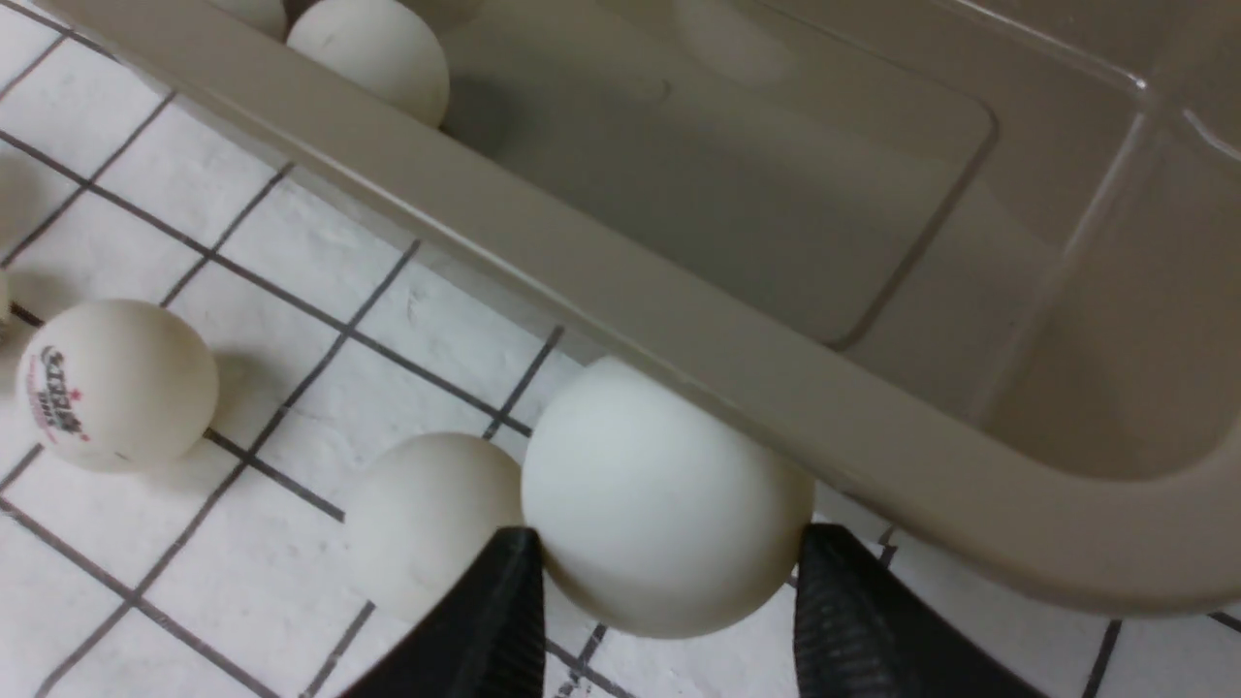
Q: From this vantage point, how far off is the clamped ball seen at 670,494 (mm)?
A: Somewhere near 107 mm.
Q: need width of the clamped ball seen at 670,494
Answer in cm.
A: Just about 3.8 cm.
